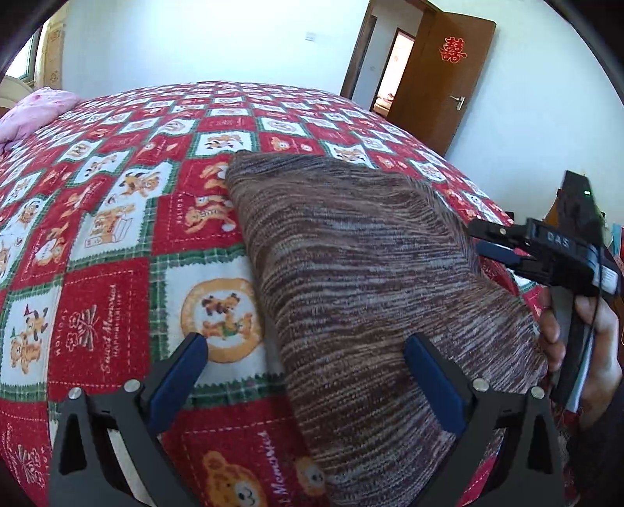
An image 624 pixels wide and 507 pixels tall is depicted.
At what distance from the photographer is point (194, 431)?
79mm

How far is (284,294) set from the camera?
106mm

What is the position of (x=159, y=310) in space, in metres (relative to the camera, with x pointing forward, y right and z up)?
(0.115, -0.082, -0.025)

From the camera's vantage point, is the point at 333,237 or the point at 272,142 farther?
the point at 272,142

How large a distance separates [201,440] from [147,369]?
0.044m

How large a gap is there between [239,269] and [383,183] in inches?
5.92

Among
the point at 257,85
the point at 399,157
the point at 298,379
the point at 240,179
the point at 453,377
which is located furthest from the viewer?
the point at 257,85

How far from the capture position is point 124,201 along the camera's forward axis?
0.170 m

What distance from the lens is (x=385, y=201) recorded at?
0.185 metres

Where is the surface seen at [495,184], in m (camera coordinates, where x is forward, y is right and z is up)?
(1.436, 1.593, 0.678)

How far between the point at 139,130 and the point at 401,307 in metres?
0.475

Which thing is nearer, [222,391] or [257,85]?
[222,391]

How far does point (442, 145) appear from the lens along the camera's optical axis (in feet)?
5.833

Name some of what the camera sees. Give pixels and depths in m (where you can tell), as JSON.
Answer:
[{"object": "brown striped knit garment", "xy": [351, 273], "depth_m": 0.121}, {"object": "pink pillow", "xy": [27, 113]}, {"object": "brown door", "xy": [441, 74]}]

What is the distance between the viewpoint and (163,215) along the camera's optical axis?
0.165 m

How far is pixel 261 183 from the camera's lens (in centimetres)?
16.3

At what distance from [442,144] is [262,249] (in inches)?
94.76

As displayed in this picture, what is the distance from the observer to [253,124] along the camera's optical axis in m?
0.341
